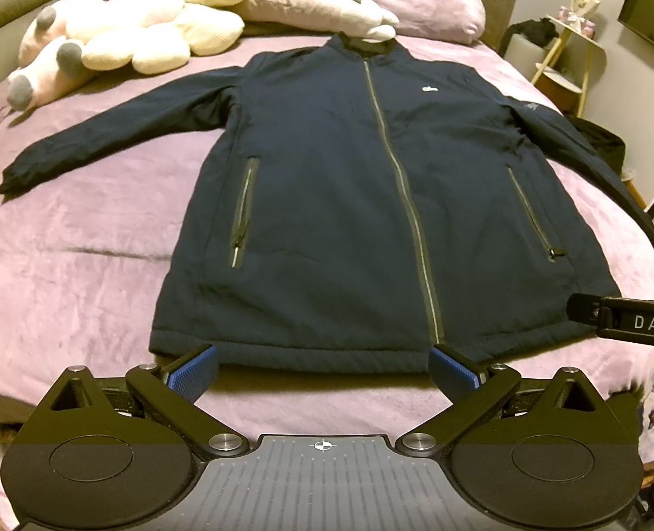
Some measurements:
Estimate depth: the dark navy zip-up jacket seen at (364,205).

33 cm

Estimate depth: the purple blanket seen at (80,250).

30 cm

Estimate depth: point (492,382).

8 cm

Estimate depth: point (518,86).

66 cm

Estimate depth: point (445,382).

11 cm

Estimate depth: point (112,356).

25 cm

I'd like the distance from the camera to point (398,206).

33 cm

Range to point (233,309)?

24 cm

